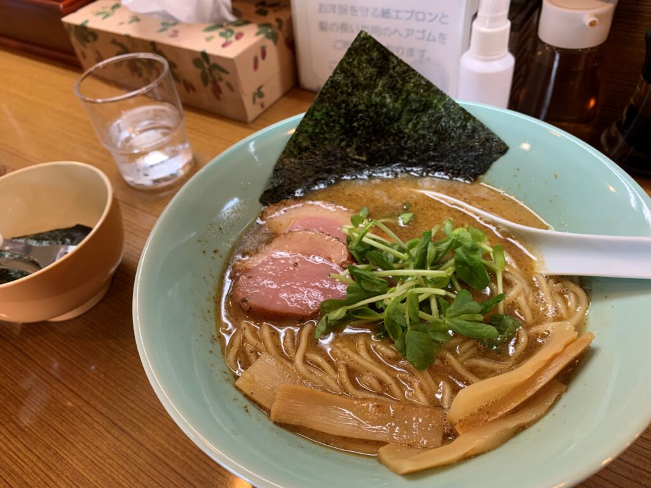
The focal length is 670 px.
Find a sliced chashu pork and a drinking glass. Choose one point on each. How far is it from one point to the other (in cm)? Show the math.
Sliced chashu pork: at (295, 262), depth ≈ 30.6 cm
Drinking glass: at (137, 117), depth ≈ 38.9 cm
Gap across the image ≈ 12.6 cm
Depth gap = 38.9 - 30.6 = 8.3 cm
Straight-line distance = √(gap across the image² + depth gap²) = √(12.6² + 8.3²) = 15.1 cm
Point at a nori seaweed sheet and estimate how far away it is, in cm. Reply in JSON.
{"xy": [381, 129], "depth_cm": 34.1}
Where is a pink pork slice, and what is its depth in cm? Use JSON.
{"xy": [287, 286], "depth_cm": 29.6}
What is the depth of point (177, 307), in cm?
26.9
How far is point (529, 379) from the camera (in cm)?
23.9
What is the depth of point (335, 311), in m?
0.28
